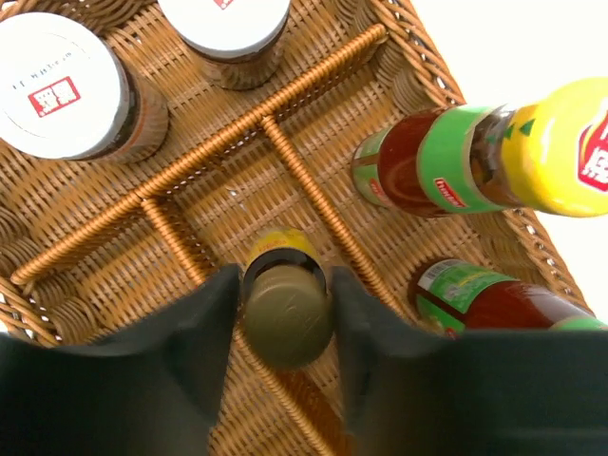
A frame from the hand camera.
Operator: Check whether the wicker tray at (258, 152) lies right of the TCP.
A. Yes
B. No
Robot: B
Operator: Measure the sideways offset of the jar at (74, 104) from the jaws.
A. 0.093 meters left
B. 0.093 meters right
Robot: A
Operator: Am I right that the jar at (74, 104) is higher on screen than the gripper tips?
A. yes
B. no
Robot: A
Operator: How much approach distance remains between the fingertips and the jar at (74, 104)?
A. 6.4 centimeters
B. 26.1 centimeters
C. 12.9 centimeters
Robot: A
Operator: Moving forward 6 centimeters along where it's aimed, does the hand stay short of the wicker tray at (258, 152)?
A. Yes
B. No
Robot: A
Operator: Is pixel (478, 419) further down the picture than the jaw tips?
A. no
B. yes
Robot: B
